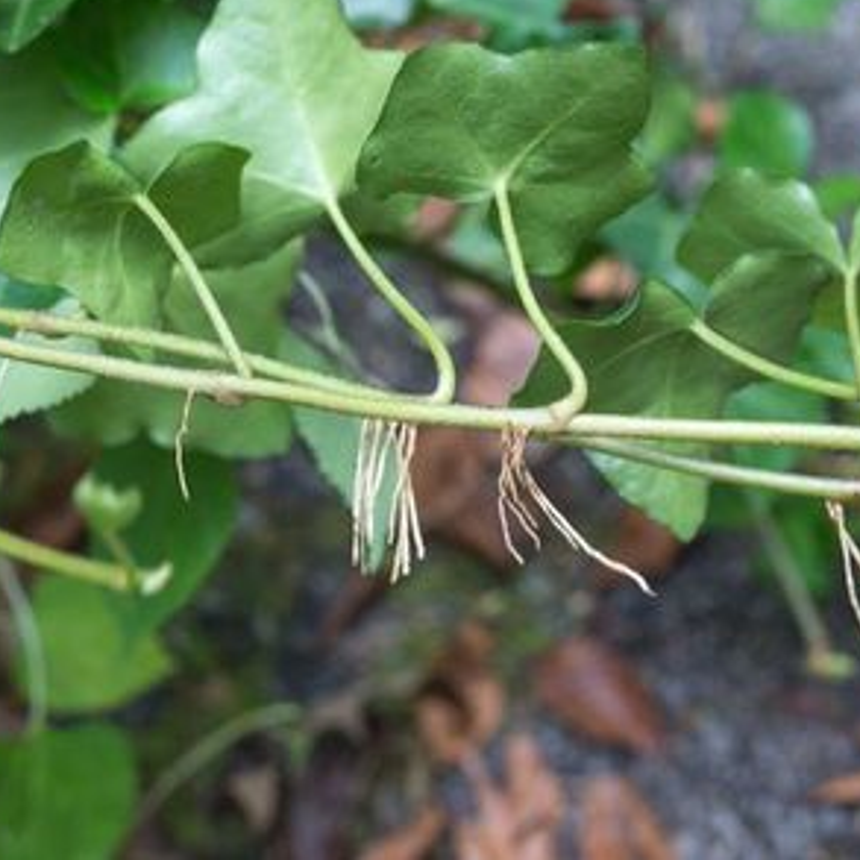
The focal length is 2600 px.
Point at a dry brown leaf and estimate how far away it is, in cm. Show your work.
Location: (462, 697)
Edge pixels: (447, 761), (474, 623)
Apparent size = √((474 − 447)² + (761 − 623)²) = 141 px
Real size ≈ 3.8 cm
Depth = focal length × real size ÷ apparent size = 2600 × 3.8 ÷ 141 = 70.1 cm
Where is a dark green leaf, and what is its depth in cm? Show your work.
Location: (518, 136)
Edge pixels: (377, 127), (632, 151)
Apparent size = √((632 − 377)² + (151 − 127)²) = 256 px
Real size ≈ 3.5 cm
Depth = focal length × real size ÷ apparent size = 2600 × 3.5 ÷ 256 = 35.5 cm
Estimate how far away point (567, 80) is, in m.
0.348
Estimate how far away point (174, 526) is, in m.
0.458
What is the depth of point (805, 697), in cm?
68.8
